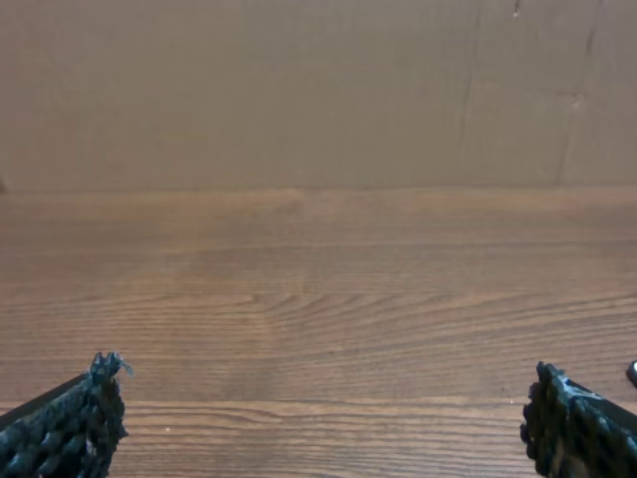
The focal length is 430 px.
Find how much deeper the surface at <149, 280> is than the surface at <511, 336> in this image. Answer in cm. Return JSON.
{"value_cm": 9.1}
